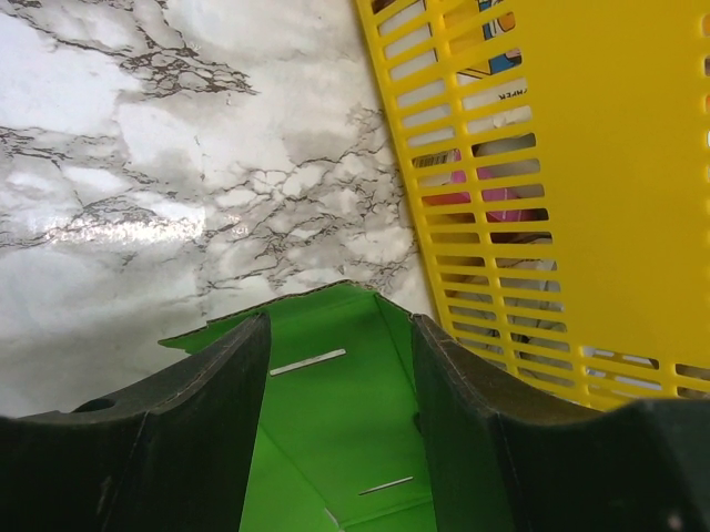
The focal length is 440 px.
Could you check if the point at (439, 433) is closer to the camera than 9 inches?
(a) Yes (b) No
a
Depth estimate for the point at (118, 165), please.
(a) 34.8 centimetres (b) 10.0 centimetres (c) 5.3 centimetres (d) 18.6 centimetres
d
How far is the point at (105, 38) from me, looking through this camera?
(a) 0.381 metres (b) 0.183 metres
b
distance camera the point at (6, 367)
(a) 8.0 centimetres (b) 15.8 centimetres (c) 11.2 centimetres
b
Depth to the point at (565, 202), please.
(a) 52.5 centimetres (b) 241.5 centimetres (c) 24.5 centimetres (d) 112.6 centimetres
c
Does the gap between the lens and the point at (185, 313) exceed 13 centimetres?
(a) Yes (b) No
a
